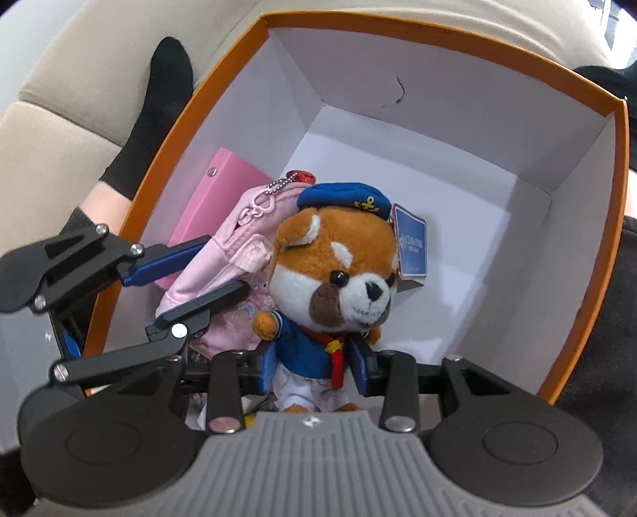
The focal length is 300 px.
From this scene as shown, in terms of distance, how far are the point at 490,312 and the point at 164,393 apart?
18.2 centimetres

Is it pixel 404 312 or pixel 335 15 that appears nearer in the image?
pixel 335 15

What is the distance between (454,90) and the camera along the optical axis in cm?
13.3

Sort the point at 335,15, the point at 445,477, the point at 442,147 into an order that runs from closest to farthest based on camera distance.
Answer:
1. the point at 445,477
2. the point at 335,15
3. the point at 442,147

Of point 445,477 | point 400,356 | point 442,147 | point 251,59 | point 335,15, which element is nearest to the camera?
point 445,477

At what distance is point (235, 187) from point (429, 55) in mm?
143

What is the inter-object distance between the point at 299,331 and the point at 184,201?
117 mm

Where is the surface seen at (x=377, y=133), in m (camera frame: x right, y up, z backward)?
(0.050, 0.110, -0.218)

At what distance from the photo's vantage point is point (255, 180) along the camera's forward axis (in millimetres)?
193

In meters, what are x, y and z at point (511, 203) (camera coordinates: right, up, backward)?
(0.136, 0.047, -0.171)

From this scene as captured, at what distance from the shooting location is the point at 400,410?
0.06 metres

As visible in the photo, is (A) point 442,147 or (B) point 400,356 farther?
(A) point 442,147

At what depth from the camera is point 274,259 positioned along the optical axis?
0.14 metres

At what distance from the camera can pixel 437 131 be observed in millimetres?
186

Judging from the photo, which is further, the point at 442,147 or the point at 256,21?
the point at 442,147

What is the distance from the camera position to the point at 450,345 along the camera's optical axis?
0.17 meters

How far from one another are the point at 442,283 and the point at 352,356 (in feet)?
0.32

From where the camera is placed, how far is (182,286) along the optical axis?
14.8cm

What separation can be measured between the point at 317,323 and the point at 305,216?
1.84 inches

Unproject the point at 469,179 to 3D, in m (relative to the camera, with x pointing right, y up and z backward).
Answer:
(0.110, 0.065, -0.186)

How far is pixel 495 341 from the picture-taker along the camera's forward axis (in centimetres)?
15.9

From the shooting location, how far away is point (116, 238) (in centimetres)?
14.0
